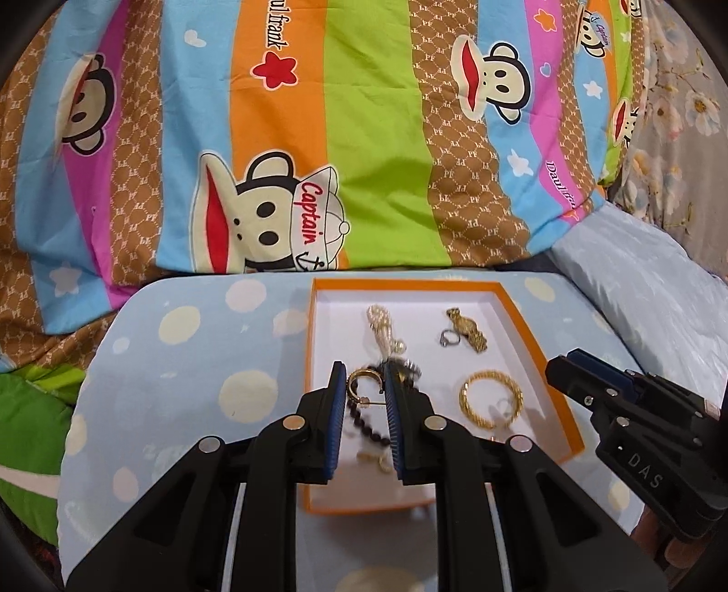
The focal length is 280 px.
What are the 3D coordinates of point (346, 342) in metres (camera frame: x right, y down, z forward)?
(-0.015, 0.041, 0.251)

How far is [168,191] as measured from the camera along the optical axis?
296 millimetres

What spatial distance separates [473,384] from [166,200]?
0.426 metres

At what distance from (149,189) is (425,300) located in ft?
1.343

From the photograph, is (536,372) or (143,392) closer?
(143,392)

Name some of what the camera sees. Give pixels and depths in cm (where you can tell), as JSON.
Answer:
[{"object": "orange tray", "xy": [538, 369], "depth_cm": 21.6}, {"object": "gold hoop earring", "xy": [361, 382]}]

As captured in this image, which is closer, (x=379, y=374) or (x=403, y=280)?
(x=379, y=374)

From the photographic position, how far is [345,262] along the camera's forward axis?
36.1 cm

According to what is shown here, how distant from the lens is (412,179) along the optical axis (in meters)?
0.374

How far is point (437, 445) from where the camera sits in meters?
0.071

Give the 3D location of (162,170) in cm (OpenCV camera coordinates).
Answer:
(-27.7, -17.3, 28.6)

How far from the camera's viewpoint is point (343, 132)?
333 millimetres

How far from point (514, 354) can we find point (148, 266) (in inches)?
17.99

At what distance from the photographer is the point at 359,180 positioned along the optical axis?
35.6 centimetres

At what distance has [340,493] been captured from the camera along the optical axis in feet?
0.501

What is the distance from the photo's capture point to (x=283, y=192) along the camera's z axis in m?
0.336

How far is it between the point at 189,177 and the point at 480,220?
405 mm
